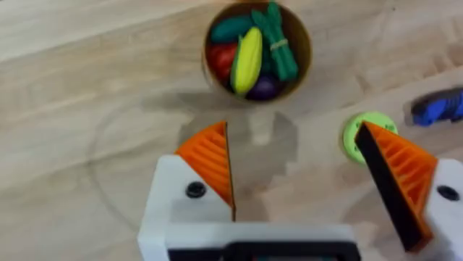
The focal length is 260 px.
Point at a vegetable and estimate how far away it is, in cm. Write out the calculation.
Location: (247, 59)
Opposite edges: (240, 96), (254, 26)
Apparent span = sqrt((254 - 240)^2 + (96 - 26)^2) = 71 px
True span ≈ 9.6 cm
Depth = focal length * true span / apparent span = 260 * 9.6 / 71 = 35.2 cm
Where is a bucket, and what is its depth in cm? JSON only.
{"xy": [300, 32], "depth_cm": 37.9}
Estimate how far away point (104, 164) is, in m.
0.406
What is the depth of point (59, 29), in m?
0.420
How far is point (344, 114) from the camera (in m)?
0.456
